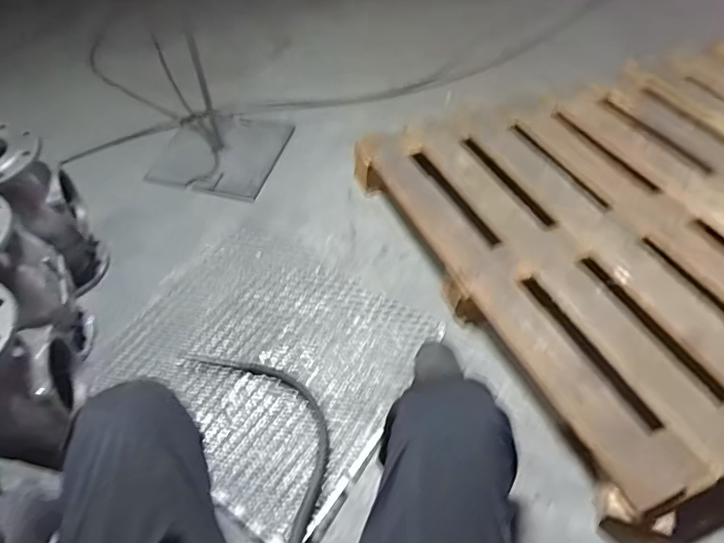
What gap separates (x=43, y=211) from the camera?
100.5cm

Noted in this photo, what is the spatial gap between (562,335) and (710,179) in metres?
0.631

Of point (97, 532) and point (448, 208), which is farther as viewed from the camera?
point (448, 208)

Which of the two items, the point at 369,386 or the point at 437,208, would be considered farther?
the point at 437,208

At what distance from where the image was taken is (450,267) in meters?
1.100

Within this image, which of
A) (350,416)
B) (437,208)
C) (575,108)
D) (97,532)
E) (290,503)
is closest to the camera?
(97,532)

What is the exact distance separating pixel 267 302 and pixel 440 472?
74.9cm

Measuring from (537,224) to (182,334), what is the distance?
0.830 m

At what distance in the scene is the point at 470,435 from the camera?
50.3 centimetres

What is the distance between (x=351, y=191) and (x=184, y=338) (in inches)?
23.48

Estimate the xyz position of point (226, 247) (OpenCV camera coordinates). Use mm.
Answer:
(-336, -60, 1247)

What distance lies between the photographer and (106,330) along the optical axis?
1.091 m

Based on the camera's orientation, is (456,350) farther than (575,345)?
Yes

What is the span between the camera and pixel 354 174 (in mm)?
1412

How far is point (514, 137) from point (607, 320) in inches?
22.03

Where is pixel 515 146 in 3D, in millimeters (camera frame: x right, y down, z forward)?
(387, -318, 1331)

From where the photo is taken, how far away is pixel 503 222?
1.188 metres

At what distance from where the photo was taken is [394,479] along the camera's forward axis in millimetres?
515

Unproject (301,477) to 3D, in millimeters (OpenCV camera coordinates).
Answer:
(-111, 375, 923)

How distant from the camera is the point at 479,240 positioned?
1.155 m

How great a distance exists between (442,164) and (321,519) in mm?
871

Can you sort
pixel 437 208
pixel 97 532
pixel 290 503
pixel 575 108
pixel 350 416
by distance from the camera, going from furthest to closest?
pixel 575 108 > pixel 437 208 > pixel 350 416 > pixel 290 503 > pixel 97 532

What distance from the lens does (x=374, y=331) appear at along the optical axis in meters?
1.135
